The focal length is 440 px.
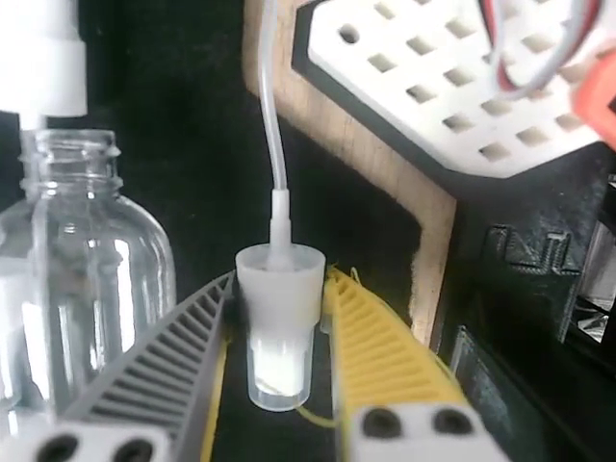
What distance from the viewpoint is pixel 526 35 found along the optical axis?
100 mm

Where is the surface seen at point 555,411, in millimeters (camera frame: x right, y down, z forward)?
(54, 38, 91)

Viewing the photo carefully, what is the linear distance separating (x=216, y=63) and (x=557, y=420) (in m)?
0.116

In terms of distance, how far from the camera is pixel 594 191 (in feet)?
0.408

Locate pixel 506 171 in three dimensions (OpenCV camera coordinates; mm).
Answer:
(52, -13, 109)

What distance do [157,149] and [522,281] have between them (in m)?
0.113

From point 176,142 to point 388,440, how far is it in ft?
0.302

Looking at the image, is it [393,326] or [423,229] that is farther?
[423,229]

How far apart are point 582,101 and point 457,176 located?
1.39 inches

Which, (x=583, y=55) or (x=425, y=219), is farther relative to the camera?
(x=425, y=219)

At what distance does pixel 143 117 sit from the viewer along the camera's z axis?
0.123 metres

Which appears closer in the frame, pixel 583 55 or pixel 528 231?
pixel 583 55

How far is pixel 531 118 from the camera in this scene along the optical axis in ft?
0.344

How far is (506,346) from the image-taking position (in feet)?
0.399

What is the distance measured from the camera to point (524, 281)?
130 millimetres

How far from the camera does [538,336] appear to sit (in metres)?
0.131

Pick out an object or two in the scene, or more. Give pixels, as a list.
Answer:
- clear open-necked bottle (82,250)

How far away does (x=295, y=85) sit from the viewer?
12.1 cm
